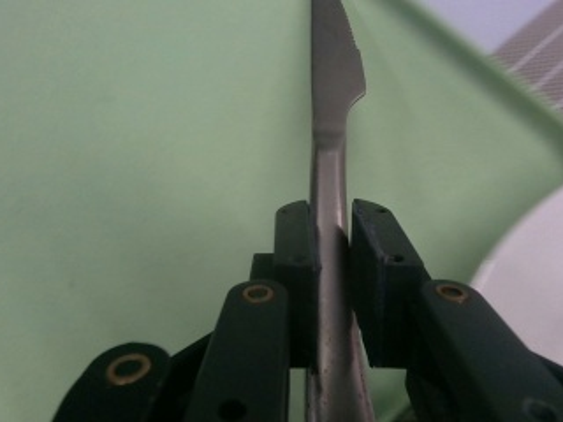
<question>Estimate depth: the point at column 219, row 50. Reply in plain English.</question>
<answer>It's roughly 7.4 in from the lens.</answer>
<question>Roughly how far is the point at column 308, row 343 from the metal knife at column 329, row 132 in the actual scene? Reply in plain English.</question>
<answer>I'd say 3.7 in.</answer>
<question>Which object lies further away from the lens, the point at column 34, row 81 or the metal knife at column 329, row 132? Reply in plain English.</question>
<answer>The point at column 34, row 81 is the farther one.</answer>
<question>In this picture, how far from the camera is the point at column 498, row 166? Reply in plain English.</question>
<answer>6.1 in or so.</answer>
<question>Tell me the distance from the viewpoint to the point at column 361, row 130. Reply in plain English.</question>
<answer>6.6 in, roughly.</answer>
